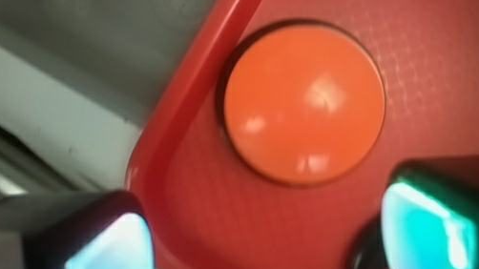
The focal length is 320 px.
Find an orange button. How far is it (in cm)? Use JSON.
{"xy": [302, 110], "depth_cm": 12.9}
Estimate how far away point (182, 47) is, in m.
0.170
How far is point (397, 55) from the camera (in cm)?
16.1
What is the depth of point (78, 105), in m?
0.172
